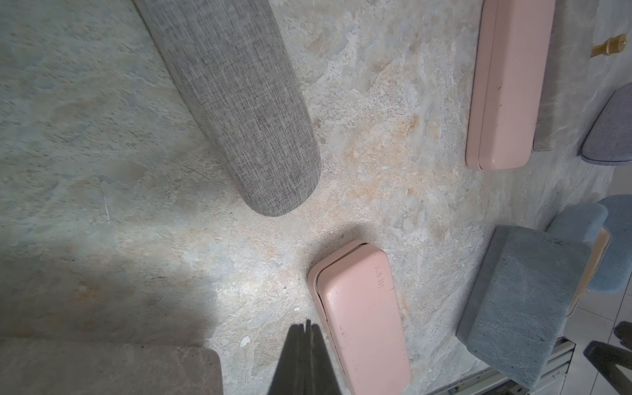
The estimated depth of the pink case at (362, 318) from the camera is 19cm.
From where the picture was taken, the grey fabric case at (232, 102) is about 11cm away.
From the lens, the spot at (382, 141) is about 20cm away.
